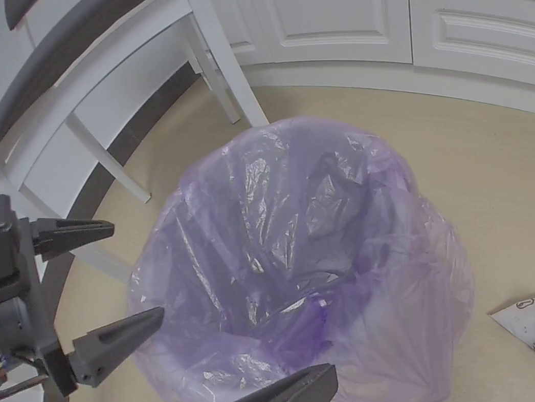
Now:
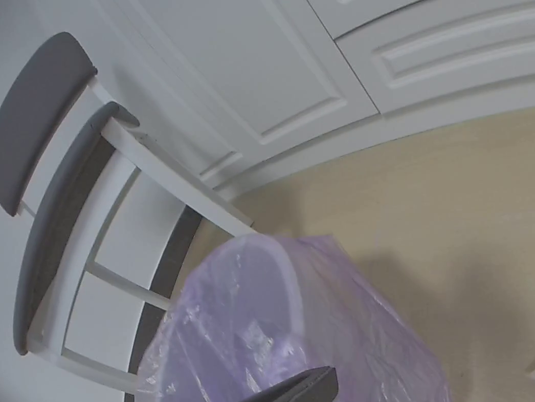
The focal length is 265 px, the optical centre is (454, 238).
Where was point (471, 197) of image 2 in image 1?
[472, 167]
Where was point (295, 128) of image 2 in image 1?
[325, 44]
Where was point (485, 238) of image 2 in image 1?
[476, 203]
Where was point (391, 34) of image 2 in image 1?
[460, 4]
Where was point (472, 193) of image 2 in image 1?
[473, 163]
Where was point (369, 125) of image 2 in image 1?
[396, 70]
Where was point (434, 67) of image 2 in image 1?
[479, 48]
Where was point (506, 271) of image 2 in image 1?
[487, 233]
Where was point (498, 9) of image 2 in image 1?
out of view
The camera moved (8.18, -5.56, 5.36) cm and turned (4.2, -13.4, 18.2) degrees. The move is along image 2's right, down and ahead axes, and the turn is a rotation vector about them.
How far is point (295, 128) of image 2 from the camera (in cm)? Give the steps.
Same point in image 1: (325, 44)
Lens distortion: too large to triangulate
Estimated depth ≈ 54.9 cm
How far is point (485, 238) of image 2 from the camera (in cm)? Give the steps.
Same point in image 1: (476, 203)
Lens distortion: small
Corrected for the turn = (476, 203) rotated by (-4.2, 13.4, -18.2) degrees = (530, 206)
Parallax in x = 530 - 485 = 45 px
Pixels from centre = 530 - 454 = 76 px
Depth = (focal length · move right - pixels from centre · move ahead) / parallax = (265 · 8.18 - 76 · 5.36) / 45 = (2167.7 - 407.36) / 45 = 1760.34 / 45 = 39.1 cm
